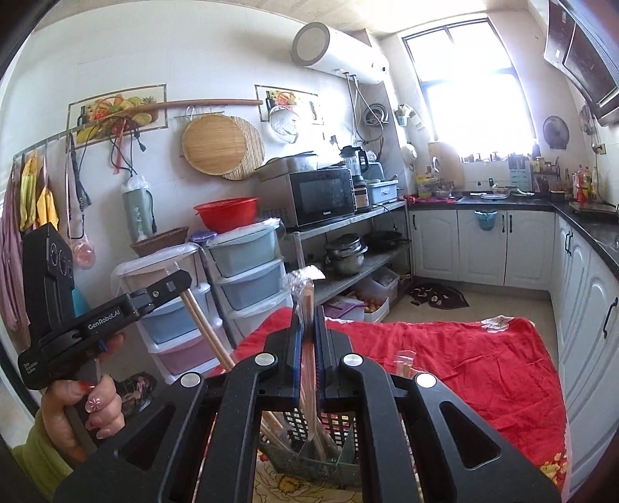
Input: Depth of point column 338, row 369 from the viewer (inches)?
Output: 3.0 inches, roughly.
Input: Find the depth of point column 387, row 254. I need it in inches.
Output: Maybe 66.5 inches.
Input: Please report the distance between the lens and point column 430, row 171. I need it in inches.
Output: Maybe 69.9 inches.
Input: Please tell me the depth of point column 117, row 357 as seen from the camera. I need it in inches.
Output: Estimated at 31.8 inches.
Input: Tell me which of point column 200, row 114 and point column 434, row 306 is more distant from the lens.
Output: Point column 434, row 306 is the more distant one.
